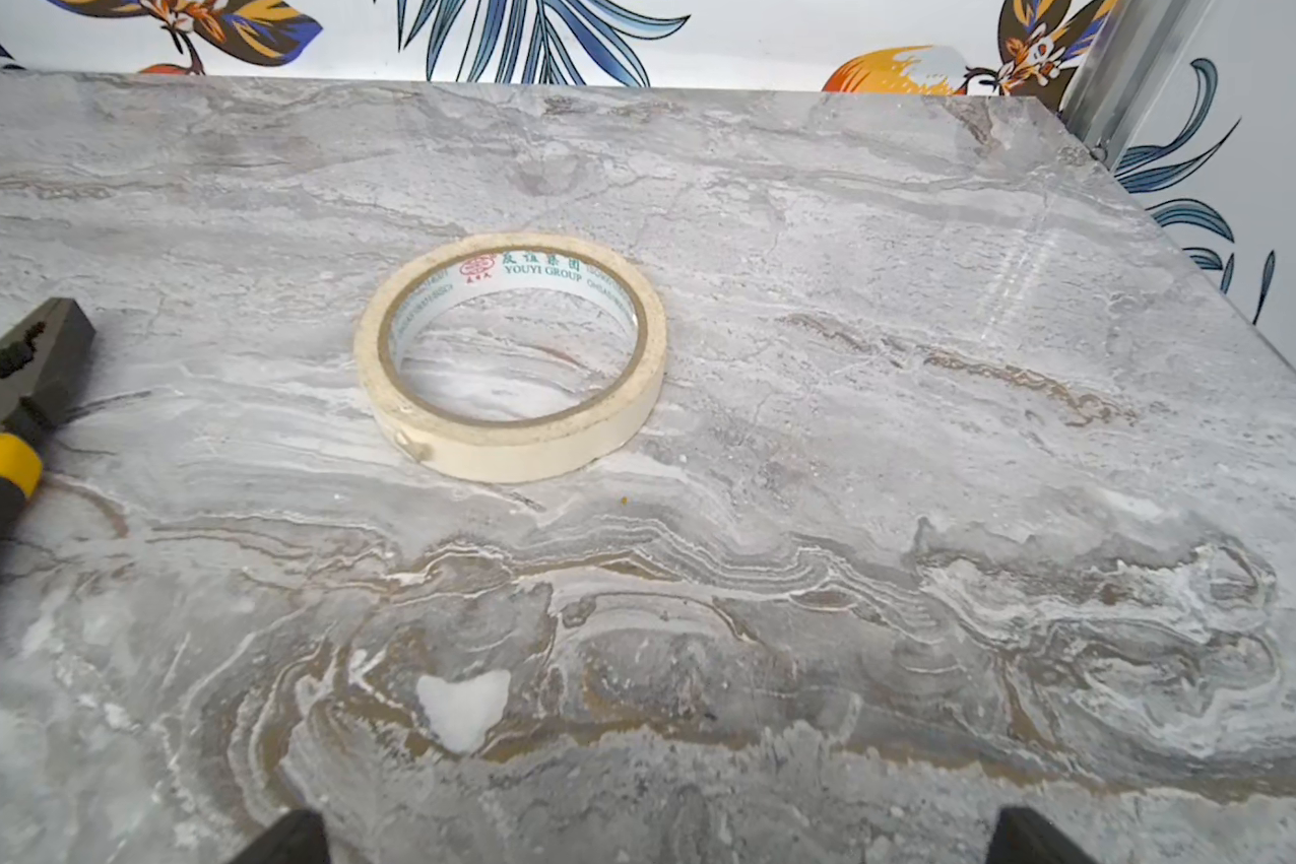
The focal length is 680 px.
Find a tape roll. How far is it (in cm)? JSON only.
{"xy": [498, 453], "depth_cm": 19.2}
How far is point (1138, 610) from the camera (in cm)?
18.9
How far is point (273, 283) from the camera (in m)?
0.246
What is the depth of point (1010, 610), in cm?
18.6
